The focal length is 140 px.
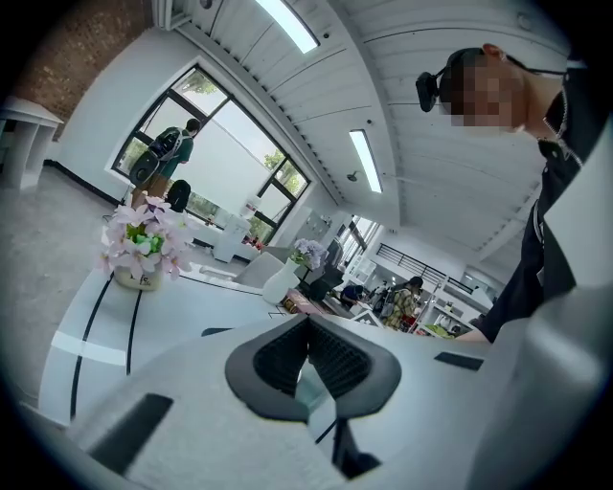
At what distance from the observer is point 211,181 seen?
232.7 centimetres

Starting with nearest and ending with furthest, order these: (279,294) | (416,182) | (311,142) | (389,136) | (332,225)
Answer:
(279,294) → (389,136) → (416,182) → (311,142) → (332,225)

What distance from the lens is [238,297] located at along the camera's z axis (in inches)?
18.48

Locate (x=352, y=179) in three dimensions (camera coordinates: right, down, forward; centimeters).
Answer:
(83.7, -114.2, 238.0)

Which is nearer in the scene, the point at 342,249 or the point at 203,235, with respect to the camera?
the point at 203,235

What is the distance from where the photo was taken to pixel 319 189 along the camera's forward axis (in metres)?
3.634

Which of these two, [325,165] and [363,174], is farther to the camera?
[325,165]

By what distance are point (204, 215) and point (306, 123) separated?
2.633m

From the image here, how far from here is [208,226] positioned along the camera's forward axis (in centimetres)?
230.4

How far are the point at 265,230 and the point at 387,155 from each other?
303.1 cm

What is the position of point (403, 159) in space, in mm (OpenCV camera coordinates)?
(1441, -1244, 1715)

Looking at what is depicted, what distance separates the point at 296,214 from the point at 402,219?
2552mm

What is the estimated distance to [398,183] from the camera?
205.8cm

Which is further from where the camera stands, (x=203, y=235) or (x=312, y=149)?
(x=312, y=149)

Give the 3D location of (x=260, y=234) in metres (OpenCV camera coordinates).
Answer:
(-1.149, -0.216, 3.534)

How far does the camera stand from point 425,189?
6.174 feet

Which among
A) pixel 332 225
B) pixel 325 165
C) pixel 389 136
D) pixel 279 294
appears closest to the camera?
pixel 279 294

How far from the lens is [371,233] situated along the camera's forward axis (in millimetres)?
4228

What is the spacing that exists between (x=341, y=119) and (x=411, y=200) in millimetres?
1919

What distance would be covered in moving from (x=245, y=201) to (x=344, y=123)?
6.751 feet

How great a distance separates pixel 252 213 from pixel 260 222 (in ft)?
3.126

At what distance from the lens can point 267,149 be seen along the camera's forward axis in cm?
273.6

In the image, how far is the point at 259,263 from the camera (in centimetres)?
113.7
